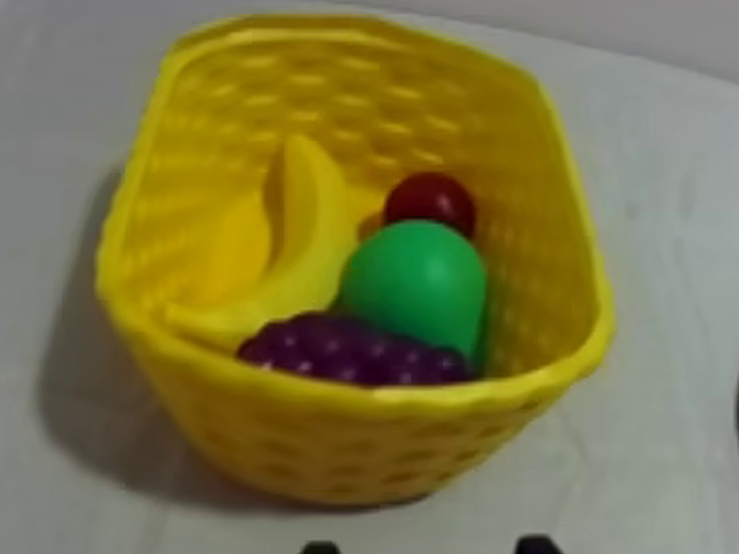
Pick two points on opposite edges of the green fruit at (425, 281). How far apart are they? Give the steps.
True size ≈ 6.1 cm
Edge pixels: (351, 256), (483, 301)
Size in the image = √((483 - 351)² + (301 - 256)²) = 139 px
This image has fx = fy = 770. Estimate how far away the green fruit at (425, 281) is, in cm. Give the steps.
Distance = focal length × true size / size in the image = 770 × 6.1 / 139 = 33.8 cm
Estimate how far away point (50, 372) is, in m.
0.336
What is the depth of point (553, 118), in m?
0.344
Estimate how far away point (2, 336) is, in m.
0.345
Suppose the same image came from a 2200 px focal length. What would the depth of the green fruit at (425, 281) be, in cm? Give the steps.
Distance = focal length × true size / size in the image = 2200 × 6.1 / 139 = 96.5 cm
